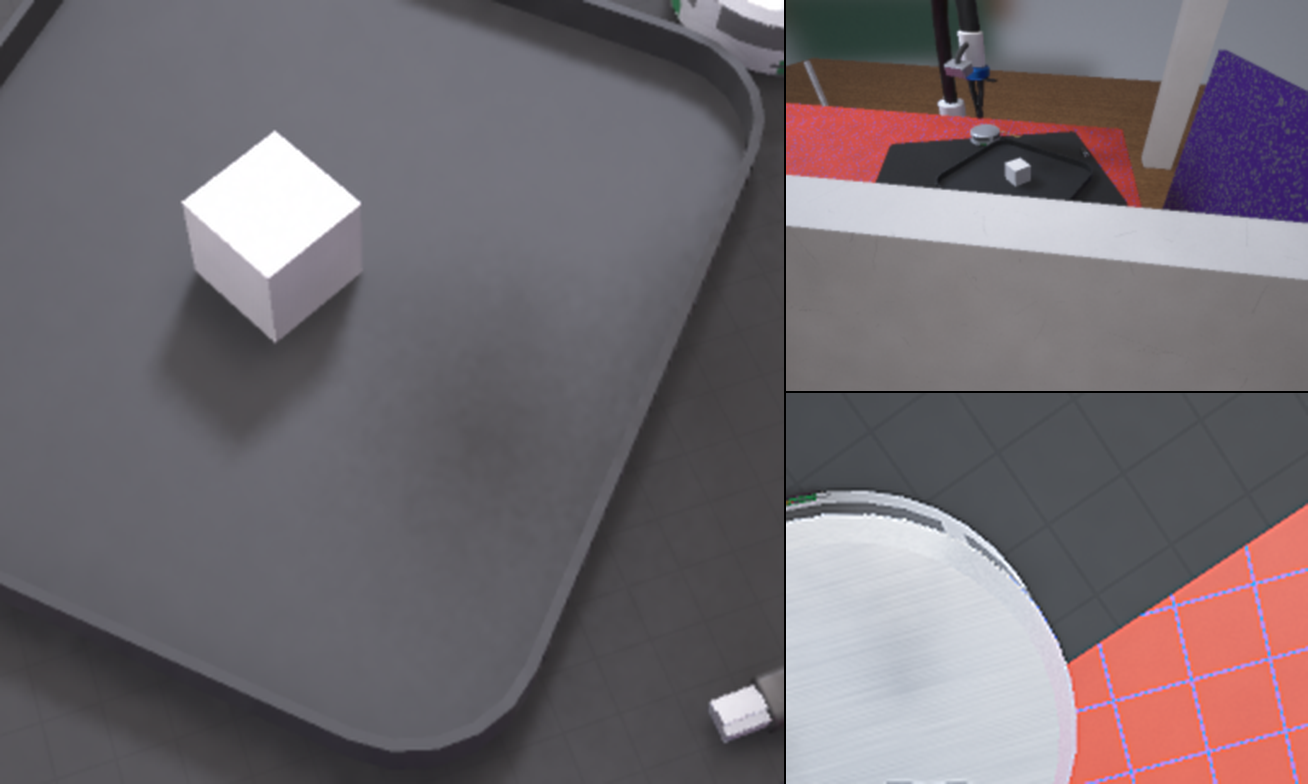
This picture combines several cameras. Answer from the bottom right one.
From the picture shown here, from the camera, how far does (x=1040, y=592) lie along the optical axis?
21.4 cm

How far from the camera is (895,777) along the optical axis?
0.182 meters

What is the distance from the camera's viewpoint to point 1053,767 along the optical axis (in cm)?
18.7

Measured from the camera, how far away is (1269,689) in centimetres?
23.2

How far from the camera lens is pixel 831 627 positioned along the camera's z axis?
17.2 cm
